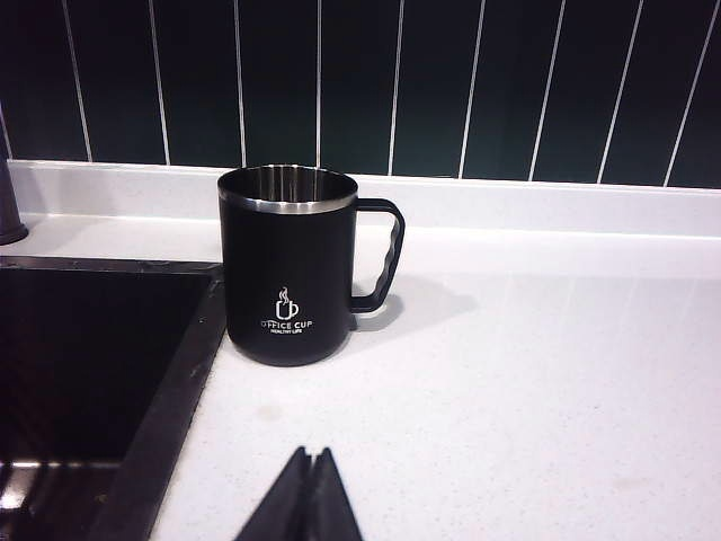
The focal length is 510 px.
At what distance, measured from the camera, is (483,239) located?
553mm

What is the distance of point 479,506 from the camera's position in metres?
0.240

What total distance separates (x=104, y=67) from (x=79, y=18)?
0.045 m

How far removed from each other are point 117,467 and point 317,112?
395 mm

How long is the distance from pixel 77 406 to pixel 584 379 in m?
0.428

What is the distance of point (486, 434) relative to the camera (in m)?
0.284

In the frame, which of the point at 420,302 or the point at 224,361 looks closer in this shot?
the point at 224,361

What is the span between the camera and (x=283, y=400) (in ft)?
0.984

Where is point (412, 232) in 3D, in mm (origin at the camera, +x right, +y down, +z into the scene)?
(50, -39, 558)

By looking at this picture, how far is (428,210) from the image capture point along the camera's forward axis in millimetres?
557

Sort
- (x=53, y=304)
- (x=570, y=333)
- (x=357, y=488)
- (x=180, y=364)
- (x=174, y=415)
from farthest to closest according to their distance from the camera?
(x=53, y=304) → (x=570, y=333) → (x=180, y=364) → (x=174, y=415) → (x=357, y=488)

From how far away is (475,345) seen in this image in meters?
0.364

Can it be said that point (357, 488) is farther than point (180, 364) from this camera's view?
No

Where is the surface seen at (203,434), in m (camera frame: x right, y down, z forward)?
(-0.086, 0.087, 0.271)

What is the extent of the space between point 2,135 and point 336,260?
0.418 m

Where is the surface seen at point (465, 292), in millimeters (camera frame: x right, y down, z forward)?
(84, 20, 436)

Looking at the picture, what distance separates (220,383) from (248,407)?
0.029 meters

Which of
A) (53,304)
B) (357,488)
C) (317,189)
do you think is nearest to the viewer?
(357,488)

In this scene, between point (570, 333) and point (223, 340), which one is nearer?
point (223, 340)

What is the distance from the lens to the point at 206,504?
0.764 ft

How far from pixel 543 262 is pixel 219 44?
14.83 inches

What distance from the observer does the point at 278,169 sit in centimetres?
34.1

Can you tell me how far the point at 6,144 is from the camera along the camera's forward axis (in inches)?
20.29
